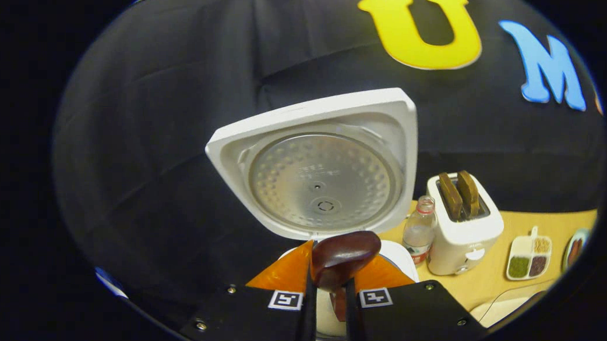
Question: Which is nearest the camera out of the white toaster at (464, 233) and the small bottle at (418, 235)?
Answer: the white toaster

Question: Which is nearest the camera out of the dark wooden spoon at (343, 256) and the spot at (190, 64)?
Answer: the dark wooden spoon at (343, 256)

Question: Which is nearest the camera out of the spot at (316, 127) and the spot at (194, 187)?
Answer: the spot at (316, 127)

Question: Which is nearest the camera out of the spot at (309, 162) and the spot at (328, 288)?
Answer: the spot at (328, 288)

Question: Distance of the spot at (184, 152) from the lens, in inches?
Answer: 23.6 inches

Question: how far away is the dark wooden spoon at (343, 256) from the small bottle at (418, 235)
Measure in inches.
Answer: 10.5 inches

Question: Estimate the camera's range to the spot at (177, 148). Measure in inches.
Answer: 22.8 inches

